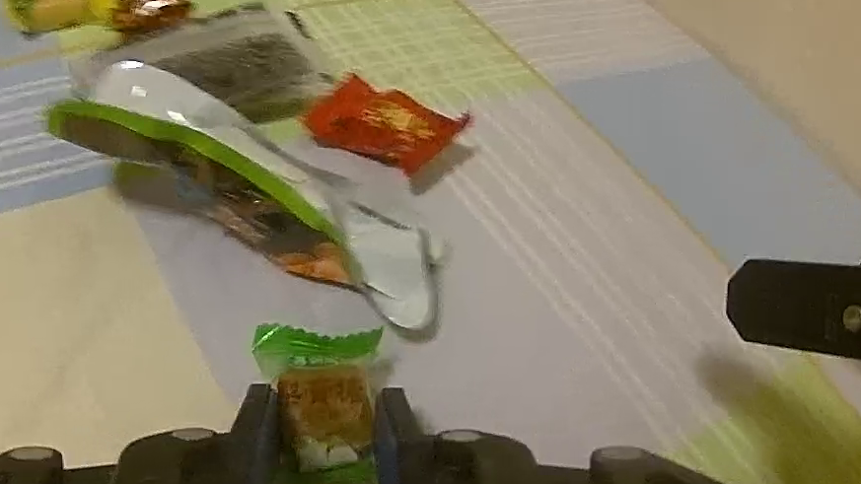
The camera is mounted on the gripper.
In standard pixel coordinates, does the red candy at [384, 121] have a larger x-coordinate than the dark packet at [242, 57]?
yes

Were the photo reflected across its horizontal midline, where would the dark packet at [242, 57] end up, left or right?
left

